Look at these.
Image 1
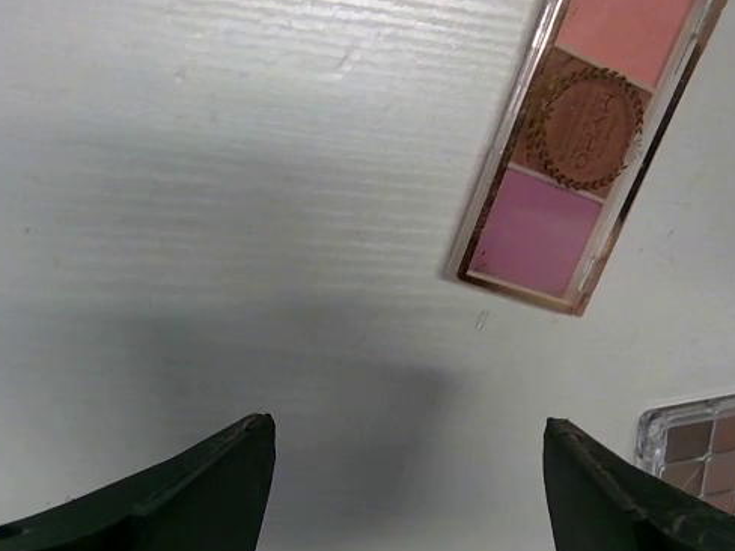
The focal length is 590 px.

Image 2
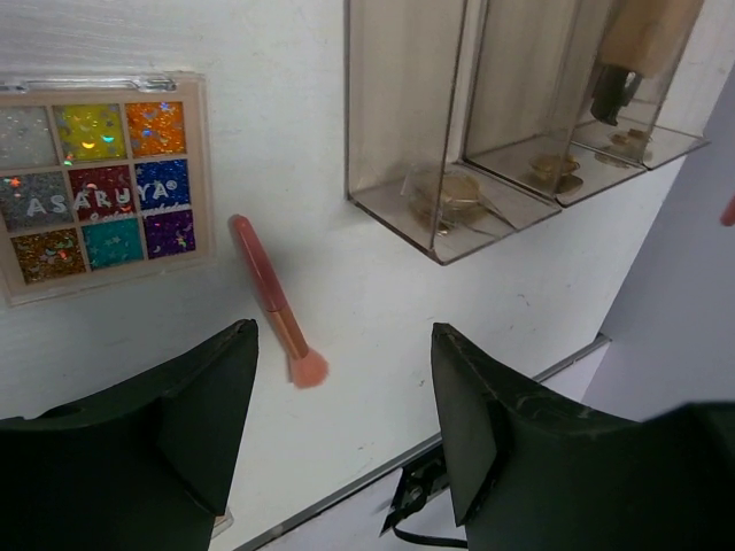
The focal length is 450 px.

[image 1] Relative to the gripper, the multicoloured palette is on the right.
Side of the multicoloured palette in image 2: left.
